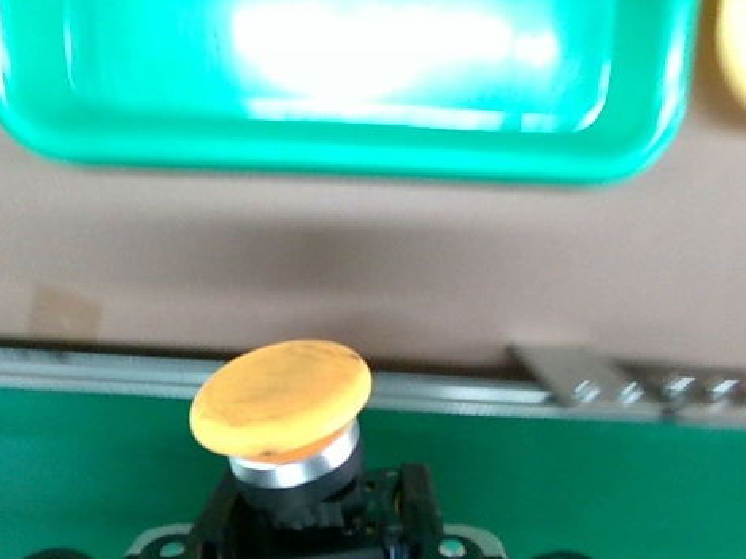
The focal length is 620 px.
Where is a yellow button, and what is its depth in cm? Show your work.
Pixel: (283, 399)
Endpoints: (190, 426), (370, 381)
Span in the image = sqrt((370 - 190)**2 + (426 - 381)**2) = 186 px
Real span ~ 3.9 cm
Distance = focal length * real span / span in the image = 620 * 3.9 / 186 = 13.0 cm
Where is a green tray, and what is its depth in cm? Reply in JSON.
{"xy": [305, 34], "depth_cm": 23.8}
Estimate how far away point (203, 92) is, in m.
0.241
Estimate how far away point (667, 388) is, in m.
0.212
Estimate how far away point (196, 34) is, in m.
0.237
